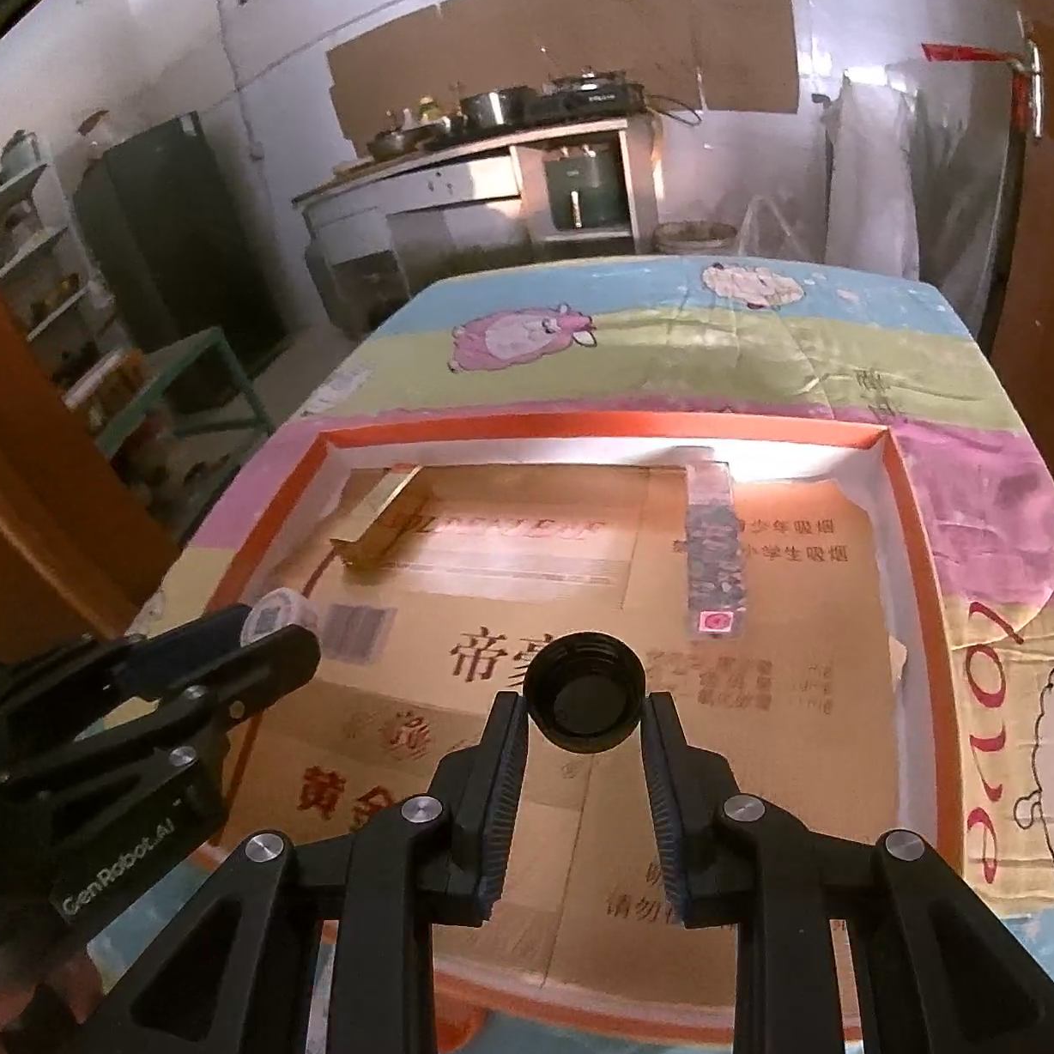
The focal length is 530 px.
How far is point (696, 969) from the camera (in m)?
0.121
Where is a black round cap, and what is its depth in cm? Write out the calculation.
Pixel: (585, 686)
Endpoints: (543, 648), (629, 734)
Span in the image = sqrt((629 - 543)^2 + (734 - 648)^2) = 122 px
Physical span: about 2.9 cm
Distance = focal length * physical span / span in the image = 530 * 2.9 / 122 = 12.6 cm
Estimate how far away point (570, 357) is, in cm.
34.0
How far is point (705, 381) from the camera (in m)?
0.297
